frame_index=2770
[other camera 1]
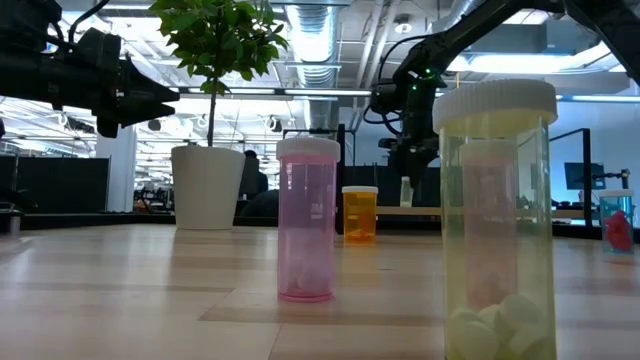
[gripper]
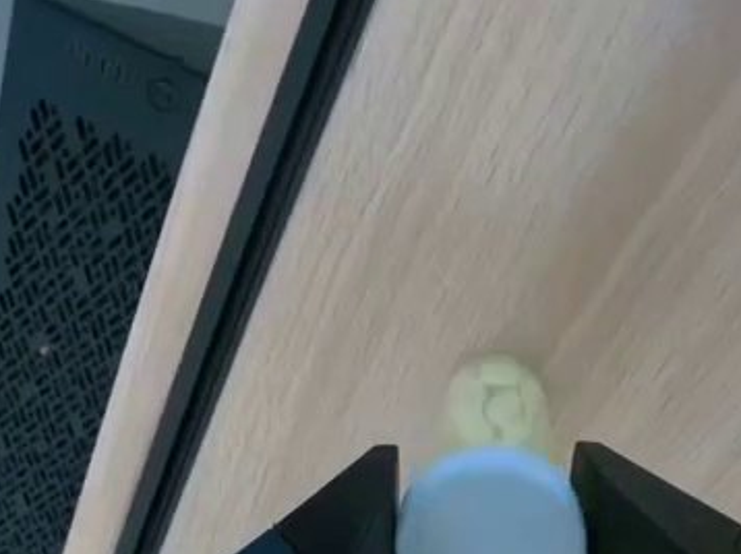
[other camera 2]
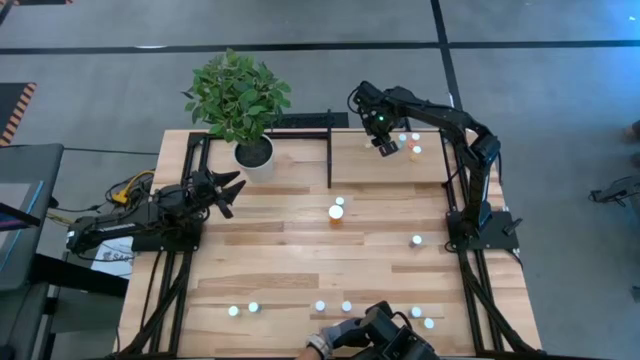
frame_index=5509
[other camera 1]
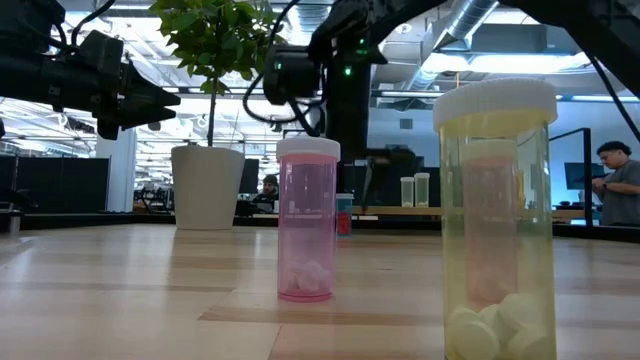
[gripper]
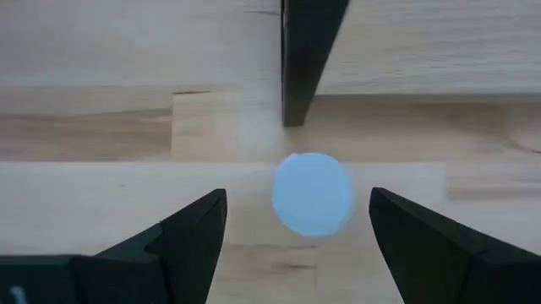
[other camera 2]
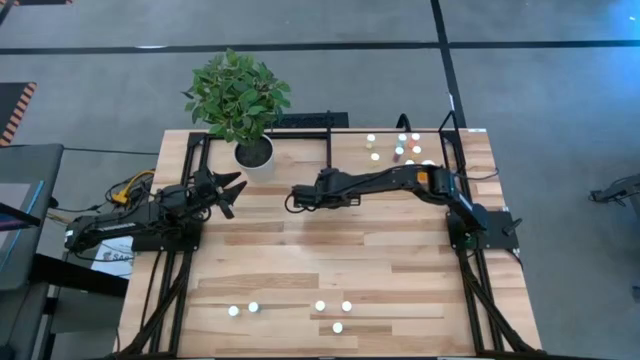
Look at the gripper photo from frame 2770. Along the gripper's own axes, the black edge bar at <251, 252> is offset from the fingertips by 0.048 m left, 0.026 m up and 0.050 m forward.
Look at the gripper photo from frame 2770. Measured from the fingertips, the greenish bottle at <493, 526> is 0.018 m away.
